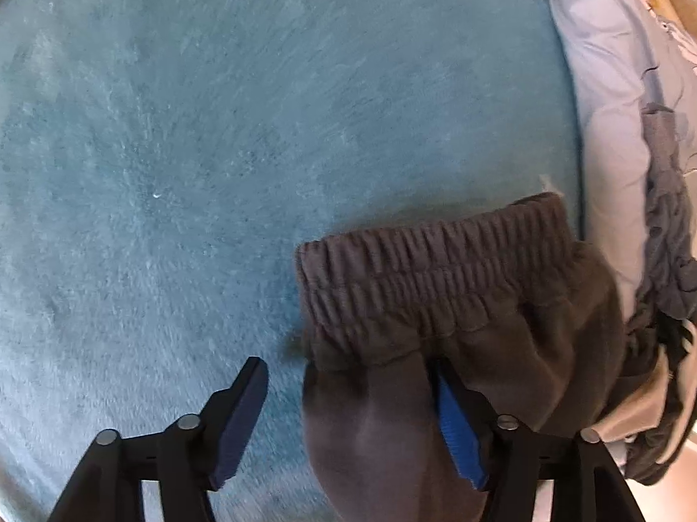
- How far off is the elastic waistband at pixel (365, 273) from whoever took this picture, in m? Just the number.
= 0.108
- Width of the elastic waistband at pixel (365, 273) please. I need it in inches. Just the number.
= 1.2
